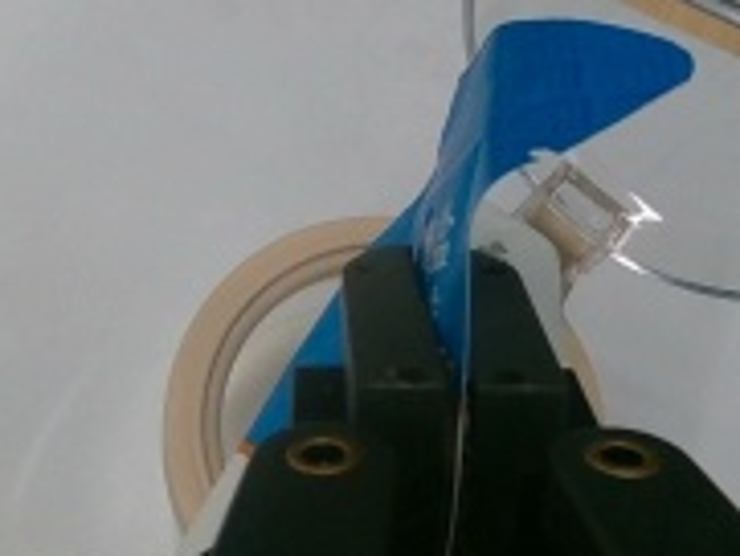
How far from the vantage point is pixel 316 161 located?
27.5 centimetres

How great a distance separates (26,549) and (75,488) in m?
0.02

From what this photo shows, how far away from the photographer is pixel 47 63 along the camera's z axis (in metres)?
0.27

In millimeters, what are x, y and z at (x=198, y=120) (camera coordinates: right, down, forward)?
(-52, -47, 272)

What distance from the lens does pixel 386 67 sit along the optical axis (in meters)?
0.29

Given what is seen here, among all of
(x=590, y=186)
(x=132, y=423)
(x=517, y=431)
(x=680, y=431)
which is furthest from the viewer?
(x=680, y=431)

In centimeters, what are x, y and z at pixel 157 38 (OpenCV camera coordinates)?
(-6.6, -7.3, 27.9)

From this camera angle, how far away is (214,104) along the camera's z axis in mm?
275

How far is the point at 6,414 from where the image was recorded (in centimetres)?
23.2

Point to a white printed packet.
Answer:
(521, 116)

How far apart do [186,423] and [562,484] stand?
89 millimetres

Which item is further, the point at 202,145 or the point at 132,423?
the point at 202,145

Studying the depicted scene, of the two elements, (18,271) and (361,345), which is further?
(18,271)

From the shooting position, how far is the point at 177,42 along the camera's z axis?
280 mm

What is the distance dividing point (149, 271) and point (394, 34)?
113mm

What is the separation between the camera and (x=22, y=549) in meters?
0.22

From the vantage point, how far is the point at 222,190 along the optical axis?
26.6 cm
